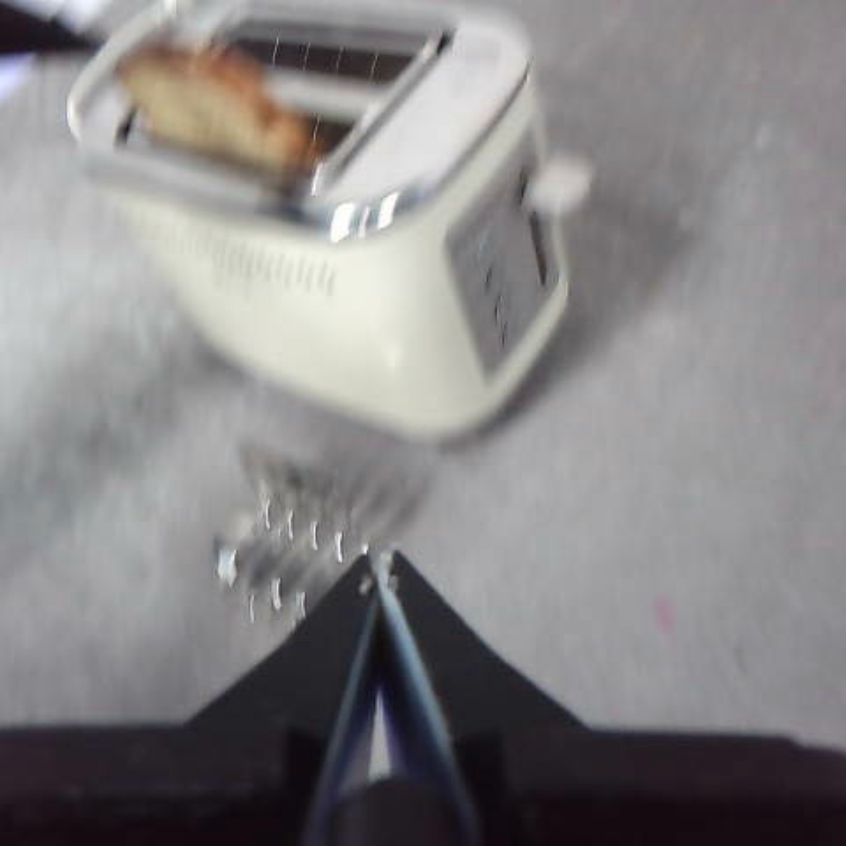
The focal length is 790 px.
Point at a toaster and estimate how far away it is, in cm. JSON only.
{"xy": [386, 284], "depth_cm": 36.1}
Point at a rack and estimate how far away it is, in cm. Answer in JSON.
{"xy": [314, 529], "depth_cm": 47.1}
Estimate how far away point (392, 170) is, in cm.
34.4
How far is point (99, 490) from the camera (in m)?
0.544
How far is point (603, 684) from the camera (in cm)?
37.1
